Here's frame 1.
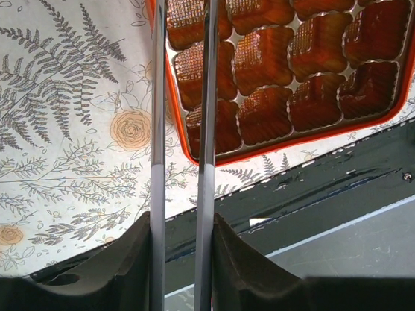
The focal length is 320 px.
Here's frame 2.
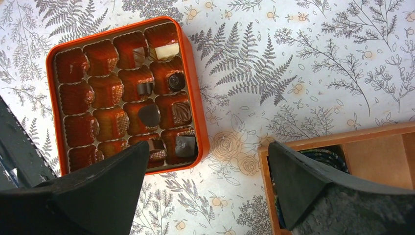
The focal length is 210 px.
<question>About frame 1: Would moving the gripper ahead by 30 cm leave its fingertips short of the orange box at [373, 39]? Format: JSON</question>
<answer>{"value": false}</answer>
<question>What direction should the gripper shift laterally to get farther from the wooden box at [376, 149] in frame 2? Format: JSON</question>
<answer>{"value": "left"}</answer>
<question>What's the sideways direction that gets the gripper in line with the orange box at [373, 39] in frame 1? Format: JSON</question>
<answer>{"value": "right"}</answer>
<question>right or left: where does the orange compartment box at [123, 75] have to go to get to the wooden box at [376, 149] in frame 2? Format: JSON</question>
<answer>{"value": "right"}</answer>
